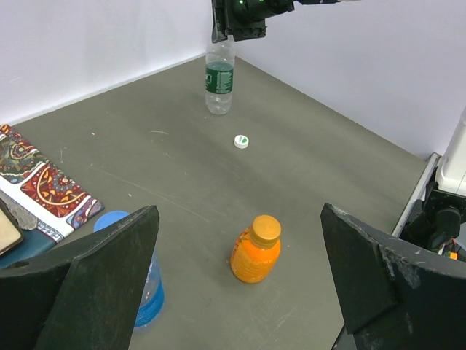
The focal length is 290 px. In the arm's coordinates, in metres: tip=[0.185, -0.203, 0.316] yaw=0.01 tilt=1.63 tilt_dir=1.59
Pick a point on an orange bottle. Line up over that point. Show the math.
Orange bottle: pixel (256, 251)
Spot straight below the gripper: (205, 349)
Gap right in the image ≈ 0.054 m
Gap up in the image ≈ 0.097 m
Image right, in the arm's axes = (cos(yaw), sin(yaw)) = (cos(0.01), sin(0.01)) = (1.000, 0.010)
Image up, in the arm's axes = (-sin(yaw), cos(yaw)) = (-0.010, 1.000)
Move = gap right × image right + gap up × image up = 0.054 × (1.000, 0.010) + 0.097 × (-0.010, 1.000) = (0.053, 0.098) m
Target = tip + move = (0.185, -0.203) + (0.053, 0.098) = (0.238, -0.105) m
Distance to move = √(0.053² + 0.098²) = 0.111 m
Lined up already (within 0.02 m)? 0.111 ≥ 0.02, so no
